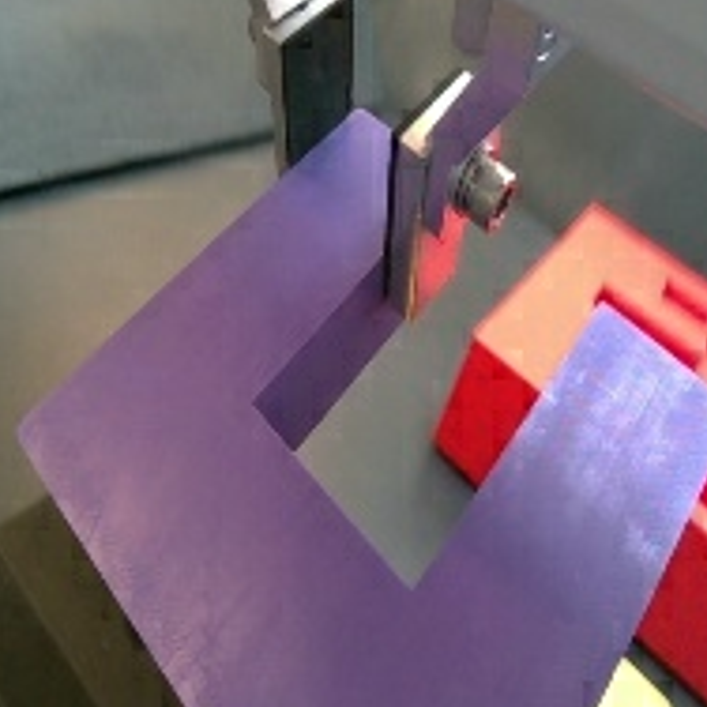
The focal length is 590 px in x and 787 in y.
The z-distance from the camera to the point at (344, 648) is 13.5 centimeters.
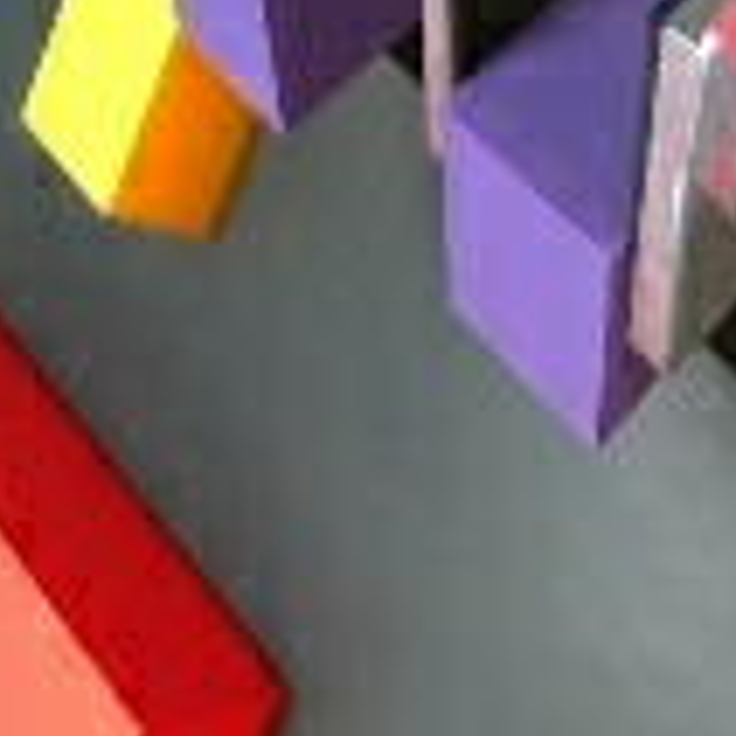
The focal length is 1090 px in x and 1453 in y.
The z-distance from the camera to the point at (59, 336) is 33.6 centimeters.
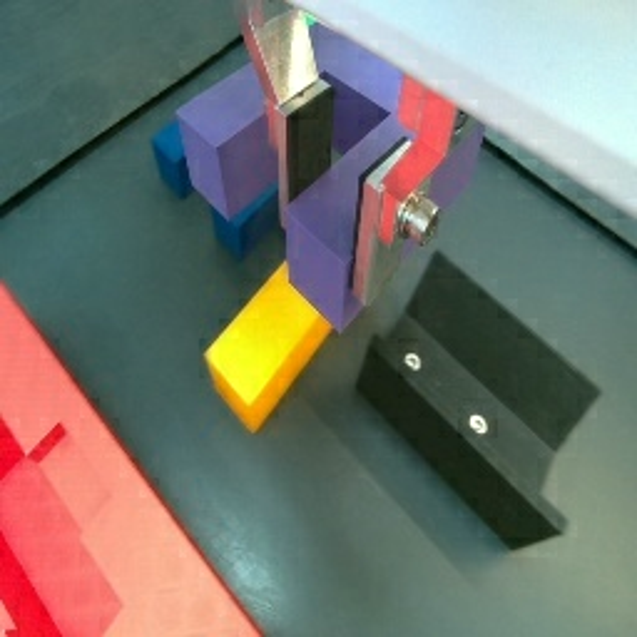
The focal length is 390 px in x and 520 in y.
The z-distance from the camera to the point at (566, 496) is 24.6 centimeters.
